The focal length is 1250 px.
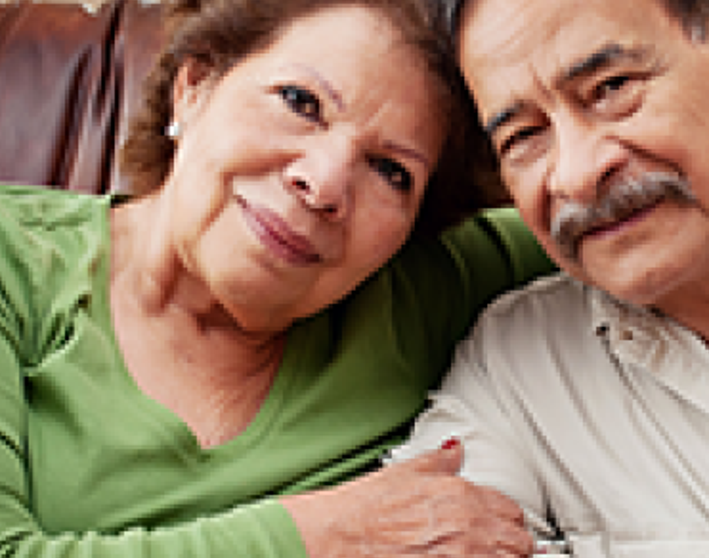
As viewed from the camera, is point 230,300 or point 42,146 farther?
point 42,146

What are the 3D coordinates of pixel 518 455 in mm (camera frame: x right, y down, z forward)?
(181, 195, 1366)

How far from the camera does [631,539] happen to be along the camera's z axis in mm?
1285

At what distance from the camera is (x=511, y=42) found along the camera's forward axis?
1.23 m

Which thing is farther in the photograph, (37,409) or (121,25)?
(121,25)

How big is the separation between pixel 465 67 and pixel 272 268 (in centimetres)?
29

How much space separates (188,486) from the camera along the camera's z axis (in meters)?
1.30

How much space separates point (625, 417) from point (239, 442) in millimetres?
415

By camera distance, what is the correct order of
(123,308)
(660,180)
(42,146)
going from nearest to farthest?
(660,180)
(123,308)
(42,146)

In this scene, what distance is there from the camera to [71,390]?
4.18ft

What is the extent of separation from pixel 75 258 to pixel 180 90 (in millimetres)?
245

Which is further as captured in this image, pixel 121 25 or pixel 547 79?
pixel 121 25

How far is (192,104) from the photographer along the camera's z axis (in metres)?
1.46

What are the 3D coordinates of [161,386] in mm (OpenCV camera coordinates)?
(-206, 116, 1358)

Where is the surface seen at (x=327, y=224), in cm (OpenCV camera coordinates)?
(-3, -6, 131)

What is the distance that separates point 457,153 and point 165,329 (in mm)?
398

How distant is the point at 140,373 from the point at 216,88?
327 mm

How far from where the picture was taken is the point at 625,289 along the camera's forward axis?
3.97ft

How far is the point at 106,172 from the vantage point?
1.92 metres

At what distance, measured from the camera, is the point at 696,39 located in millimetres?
1213

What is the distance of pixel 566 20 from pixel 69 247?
60cm

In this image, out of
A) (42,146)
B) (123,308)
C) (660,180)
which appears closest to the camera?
(660,180)

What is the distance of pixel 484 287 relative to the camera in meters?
1.65
